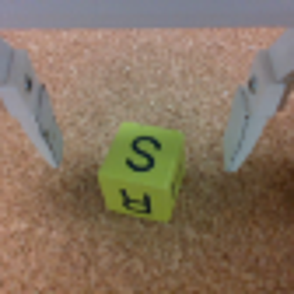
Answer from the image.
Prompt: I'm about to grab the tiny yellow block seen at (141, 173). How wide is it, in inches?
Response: 1.3 in

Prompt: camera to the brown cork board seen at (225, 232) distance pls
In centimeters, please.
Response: 18.5 cm

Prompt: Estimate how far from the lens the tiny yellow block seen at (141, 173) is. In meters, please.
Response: 0.168 m

